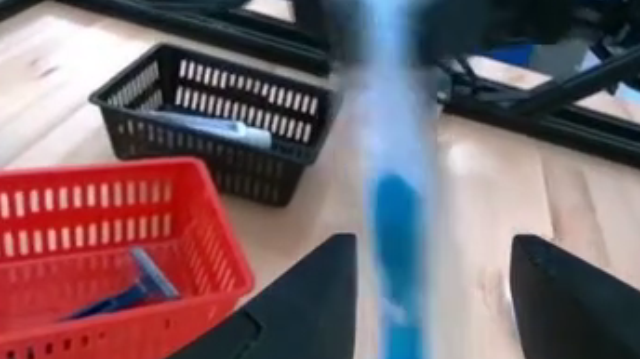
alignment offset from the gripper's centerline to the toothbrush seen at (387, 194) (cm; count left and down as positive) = 0.9, -1.5
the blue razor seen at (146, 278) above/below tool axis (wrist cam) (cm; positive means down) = 11.7
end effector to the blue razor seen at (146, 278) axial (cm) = 19.2
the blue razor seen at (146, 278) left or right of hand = left
